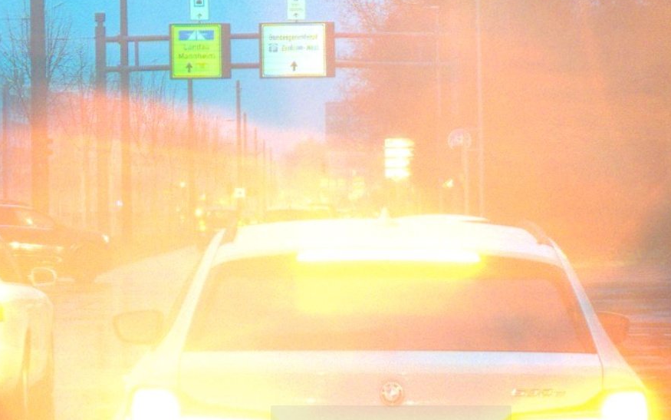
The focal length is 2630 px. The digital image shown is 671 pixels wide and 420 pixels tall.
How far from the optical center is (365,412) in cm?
760

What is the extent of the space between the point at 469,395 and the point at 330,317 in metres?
0.46

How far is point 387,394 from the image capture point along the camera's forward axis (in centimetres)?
762

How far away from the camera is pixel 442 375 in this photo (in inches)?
301

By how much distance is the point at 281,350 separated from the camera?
24.9 feet

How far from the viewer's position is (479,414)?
7.60 metres

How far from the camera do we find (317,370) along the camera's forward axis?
25.1 ft

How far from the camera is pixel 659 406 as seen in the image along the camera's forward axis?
7695mm

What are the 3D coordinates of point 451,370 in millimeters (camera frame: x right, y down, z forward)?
(335, 461, 7613)

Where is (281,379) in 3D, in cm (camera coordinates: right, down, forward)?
(-16, 49, 759)

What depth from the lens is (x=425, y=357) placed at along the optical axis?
7.62m

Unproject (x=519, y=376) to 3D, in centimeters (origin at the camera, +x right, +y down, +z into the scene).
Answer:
(53, 48, 762)

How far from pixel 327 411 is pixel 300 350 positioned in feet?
0.63

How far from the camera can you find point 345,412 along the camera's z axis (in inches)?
299
